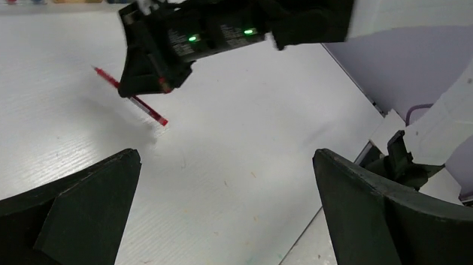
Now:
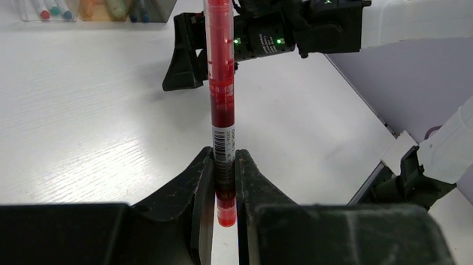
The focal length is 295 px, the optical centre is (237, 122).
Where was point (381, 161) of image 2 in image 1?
[369, 141]
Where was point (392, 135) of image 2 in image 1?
[380, 114]
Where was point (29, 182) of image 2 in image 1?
[6, 179]
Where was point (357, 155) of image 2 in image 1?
[344, 135]
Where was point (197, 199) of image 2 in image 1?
on the gripper
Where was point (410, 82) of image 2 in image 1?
[398, 60]
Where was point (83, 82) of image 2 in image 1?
[59, 70]
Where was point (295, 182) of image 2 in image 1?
[283, 165]
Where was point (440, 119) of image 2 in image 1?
[426, 97]
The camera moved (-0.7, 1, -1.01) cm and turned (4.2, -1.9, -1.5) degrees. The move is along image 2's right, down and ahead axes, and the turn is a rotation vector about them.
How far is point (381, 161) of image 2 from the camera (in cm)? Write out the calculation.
Same point in image 1: (369, 141)
Lens distortion: small
Corrected for the turn = (369, 141) rotated by (-4.2, 1.9, 1.5) degrees = (381, 167)
Disparity in y = 167 - 161 = 6 px, too small to triangulate
Depth by eye ~ 66.9 cm
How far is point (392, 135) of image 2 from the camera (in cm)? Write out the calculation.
Same point in image 1: (380, 114)
Lens distortion: small
Corrected for the turn = (380, 114) rotated by (-4.2, 1.9, 1.5) degrees = (392, 140)
Disparity in y = 140 - 135 = 5 px, too small to triangulate
Depth by eye ~ 76.0 cm
